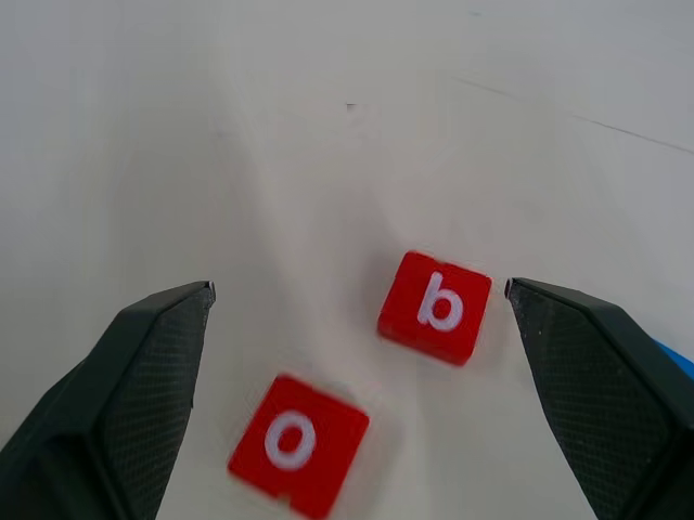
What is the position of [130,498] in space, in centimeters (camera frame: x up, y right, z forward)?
(-3.5, -3.1, 6.2)

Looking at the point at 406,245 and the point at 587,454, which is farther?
the point at 406,245

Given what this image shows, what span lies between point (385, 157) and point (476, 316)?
0.267 feet

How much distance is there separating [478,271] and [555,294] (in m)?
0.07

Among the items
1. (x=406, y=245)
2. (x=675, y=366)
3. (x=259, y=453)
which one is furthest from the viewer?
(x=406, y=245)

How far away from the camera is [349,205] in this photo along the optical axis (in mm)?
171

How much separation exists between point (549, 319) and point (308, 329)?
80mm

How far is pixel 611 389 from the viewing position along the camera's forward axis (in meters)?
0.07

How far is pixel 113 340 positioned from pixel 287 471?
6.6 cm

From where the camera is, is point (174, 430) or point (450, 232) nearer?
point (174, 430)

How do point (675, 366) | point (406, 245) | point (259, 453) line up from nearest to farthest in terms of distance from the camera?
point (675, 366), point (259, 453), point (406, 245)

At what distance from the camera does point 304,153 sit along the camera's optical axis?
0.19 meters

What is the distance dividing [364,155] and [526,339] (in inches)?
4.41

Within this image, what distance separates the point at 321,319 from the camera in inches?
5.76

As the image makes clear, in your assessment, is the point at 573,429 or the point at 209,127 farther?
the point at 209,127

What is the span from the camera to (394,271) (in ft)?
0.51

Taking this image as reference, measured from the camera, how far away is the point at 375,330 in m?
0.14

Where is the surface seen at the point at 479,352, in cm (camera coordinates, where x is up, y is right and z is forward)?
(-3.0, 4.4, 13.7)

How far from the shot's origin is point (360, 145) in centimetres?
18.6

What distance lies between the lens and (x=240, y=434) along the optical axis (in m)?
0.12

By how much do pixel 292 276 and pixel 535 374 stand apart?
8.9 cm

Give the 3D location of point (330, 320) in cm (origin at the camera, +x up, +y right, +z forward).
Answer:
(-2.1, -0.4, 14.6)

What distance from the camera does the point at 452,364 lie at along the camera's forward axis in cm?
13.5
